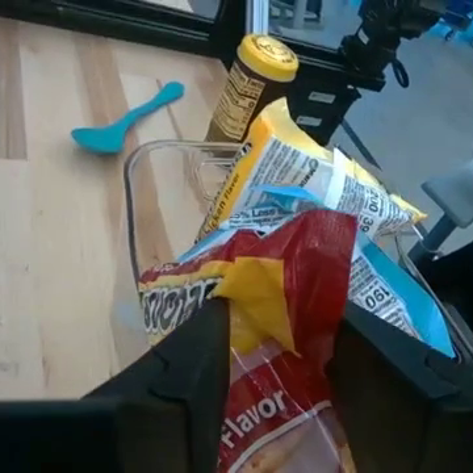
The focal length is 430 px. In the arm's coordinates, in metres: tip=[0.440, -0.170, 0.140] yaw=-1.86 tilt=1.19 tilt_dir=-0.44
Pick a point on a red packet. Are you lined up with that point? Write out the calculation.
Red packet: at (280, 281)
Going straight down, the gripper lands at: (282, 314)
Gap right in the image ≈ -0.008 m
Gap up in the image ≈ -0.004 m
Image right, in the arm's axes = (cos(yaw), sin(yaw)) = (cos(-1.86), sin(-1.86)) = (-0.285, -0.958)
Image up, in the arm's axes = (-sin(yaw), cos(yaw)) = (0.958, -0.285)
Move = gap right × image right + gap up × image up = -0.008 × (-0.285, -0.958) + (-0.004) × (0.958, -0.285) = (-0.002, 0.009) m
Target = tip + move = (0.440, -0.170) + (-0.002, 0.009) = (0.438, -0.161) m
Length of the move = √((-0.002)² + 0.009²) = 0.009 m
Lined up (within 0.02 m)? 0.009 < 0.02, so yes
